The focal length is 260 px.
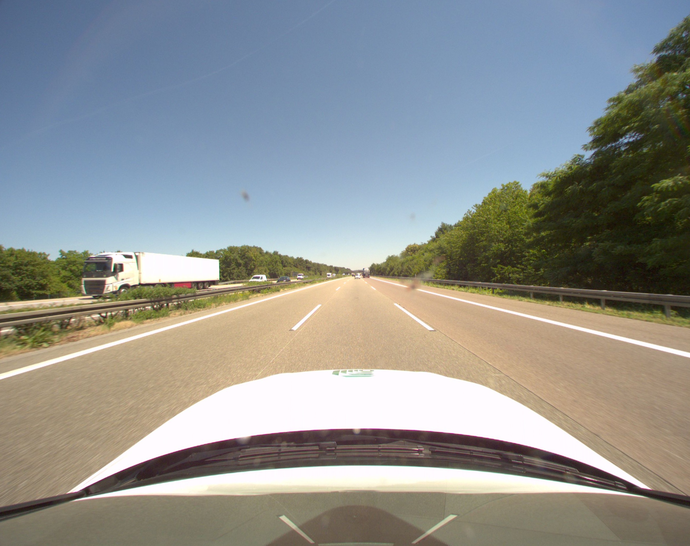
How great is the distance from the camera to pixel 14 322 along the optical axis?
20.0 ft

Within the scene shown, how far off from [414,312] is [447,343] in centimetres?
458

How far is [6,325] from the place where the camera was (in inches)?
235

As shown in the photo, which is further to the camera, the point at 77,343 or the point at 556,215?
the point at 556,215

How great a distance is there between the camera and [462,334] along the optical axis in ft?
20.5

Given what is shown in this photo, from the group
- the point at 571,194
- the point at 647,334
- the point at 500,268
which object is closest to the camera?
the point at 647,334

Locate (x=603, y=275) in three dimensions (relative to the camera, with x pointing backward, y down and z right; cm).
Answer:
(-1491, 25, 1466)

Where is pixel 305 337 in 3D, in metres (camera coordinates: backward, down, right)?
(-6.27, 1.57, -1.07)

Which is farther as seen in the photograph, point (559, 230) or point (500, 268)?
point (500, 268)

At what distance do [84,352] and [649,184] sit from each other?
2163cm

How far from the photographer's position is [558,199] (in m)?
16.3

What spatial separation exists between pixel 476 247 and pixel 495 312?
26390mm

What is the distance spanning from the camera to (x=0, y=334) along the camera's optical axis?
6.03m

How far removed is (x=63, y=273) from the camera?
207 feet

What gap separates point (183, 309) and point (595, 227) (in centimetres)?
2290

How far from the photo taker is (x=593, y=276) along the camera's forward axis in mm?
18264

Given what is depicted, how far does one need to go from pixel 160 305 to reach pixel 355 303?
8.68 m

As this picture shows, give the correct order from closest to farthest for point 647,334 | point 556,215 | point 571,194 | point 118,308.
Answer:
1. point 647,334
2. point 118,308
3. point 571,194
4. point 556,215

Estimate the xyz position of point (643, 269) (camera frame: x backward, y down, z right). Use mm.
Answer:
(-15749, -102, 17907)

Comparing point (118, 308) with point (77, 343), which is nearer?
point (77, 343)

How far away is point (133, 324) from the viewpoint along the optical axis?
8.33 meters

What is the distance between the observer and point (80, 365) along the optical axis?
4521 mm

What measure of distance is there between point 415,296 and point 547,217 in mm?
11446
